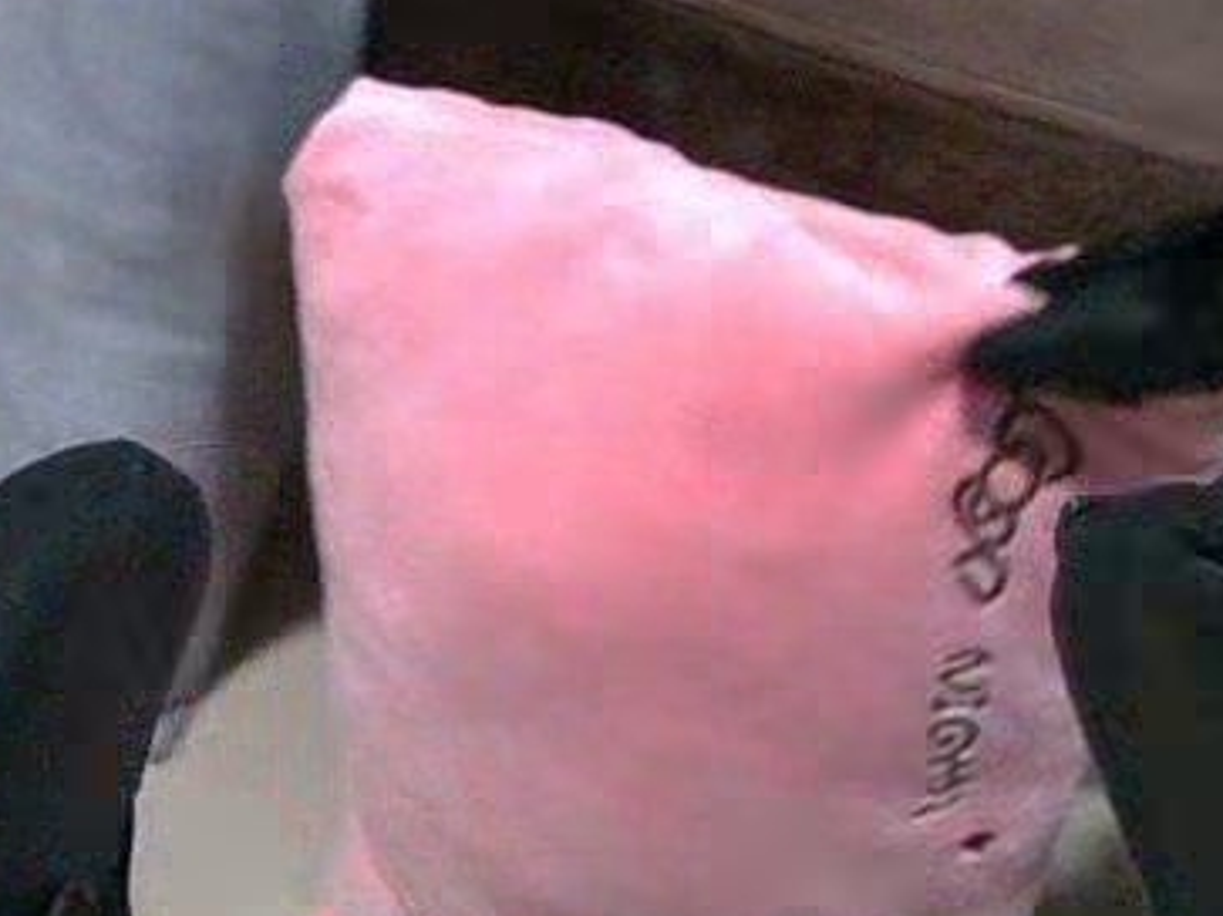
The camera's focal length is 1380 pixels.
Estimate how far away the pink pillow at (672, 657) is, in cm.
43.7
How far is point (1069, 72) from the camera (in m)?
0.380
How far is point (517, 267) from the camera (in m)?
0.401
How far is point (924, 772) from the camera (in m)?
0.394
